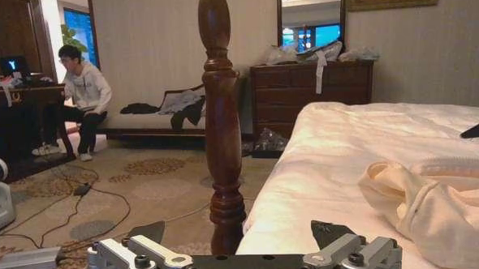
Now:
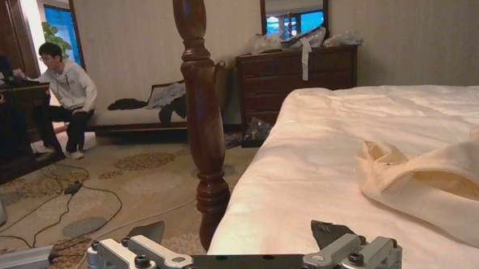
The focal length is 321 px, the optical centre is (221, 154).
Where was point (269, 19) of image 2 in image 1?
[284, 31]
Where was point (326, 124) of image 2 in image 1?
[346, 141]
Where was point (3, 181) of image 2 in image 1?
[14, 180]
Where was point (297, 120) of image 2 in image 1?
[316, 135]
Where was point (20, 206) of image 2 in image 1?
[30, 205]
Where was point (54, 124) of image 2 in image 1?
[67, 124]
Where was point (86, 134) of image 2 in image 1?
[97, 136]
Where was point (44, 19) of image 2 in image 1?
[63, 22]
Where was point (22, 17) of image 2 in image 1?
[42, 19]
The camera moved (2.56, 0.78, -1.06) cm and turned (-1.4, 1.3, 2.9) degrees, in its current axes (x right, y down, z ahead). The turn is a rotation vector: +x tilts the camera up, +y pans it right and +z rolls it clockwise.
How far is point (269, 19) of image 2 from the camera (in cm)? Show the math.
Same point in image 1: (284, 31)
Lens distortion: small
Corrected for the turn = (284, 31) rotated by (1.4, -1.3, -2.9) degrees = (271, 20)
Parallax in x = 271 - 269 = 2 px, too small to triangulate
Estimated depth ≈ 354.7 cm
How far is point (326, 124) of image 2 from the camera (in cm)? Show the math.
Same point in image 1: (346, 141)
Lens distortion: small
Corrected for the turn = (346, 141) rotated by (1.4, -1.3, -2.9) degrees = (337, 127)
Parallax in x = 337 - 326 = 11 px
Pixels from centre = 337 - 221 = 116 px
Depth = (focal length * move right - pixels from centre * move ahead) / parallax = (321 * 2.56 - 116 * (-1.06)) / 11 = (821.76 - (-122.96)) / 11 = 944.72 / 11 = 85.9 cm
